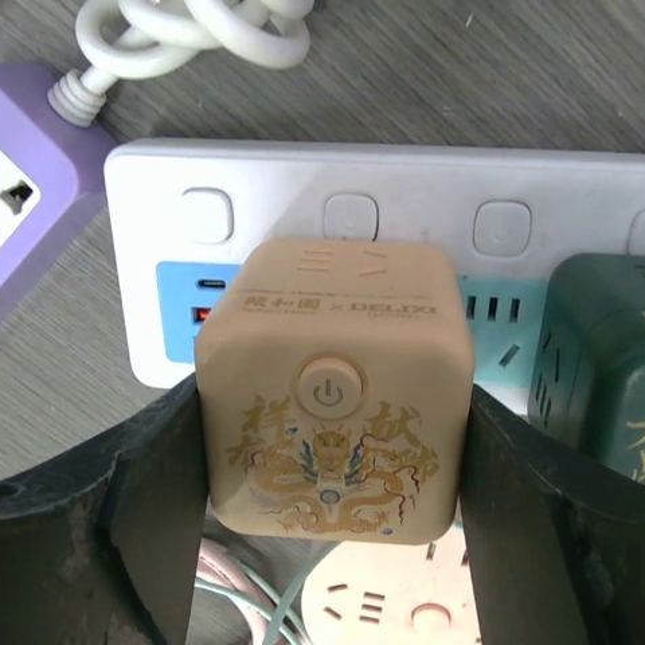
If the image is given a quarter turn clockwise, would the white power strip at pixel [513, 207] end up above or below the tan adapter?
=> Below
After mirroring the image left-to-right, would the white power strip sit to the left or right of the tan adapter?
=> Left
